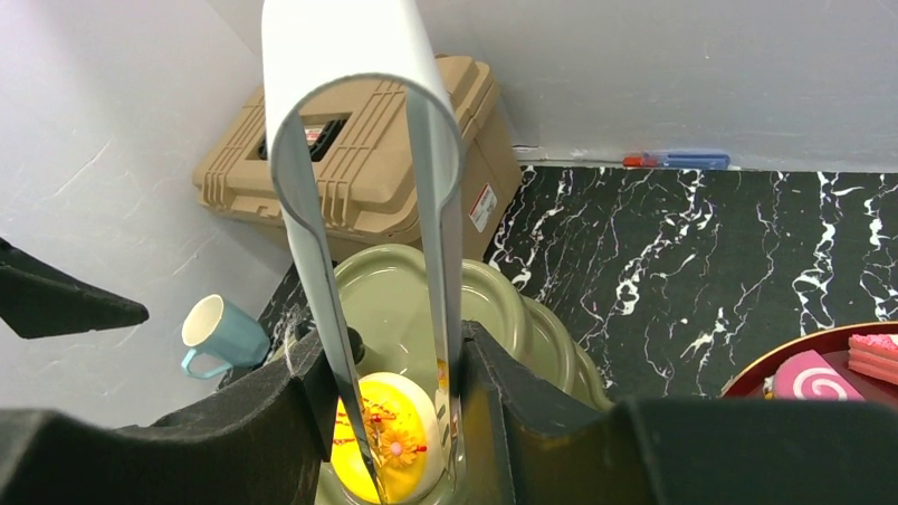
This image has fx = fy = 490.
Lateral offset, tool tip to the pink cake slice at pixel (808, 379)? No need to be exact.
Answer: right: 309 mm
Along the approach axis, how far is the pink cake slice at pixel (808, 379) ahead of the jaws? No need to be exact.
Answer: approximately 91 mm
In a straight line, how far is the yellow pastry at pixel (416, 455) from the fingertips? No need to be exact.
Answer: approximately 101 mm
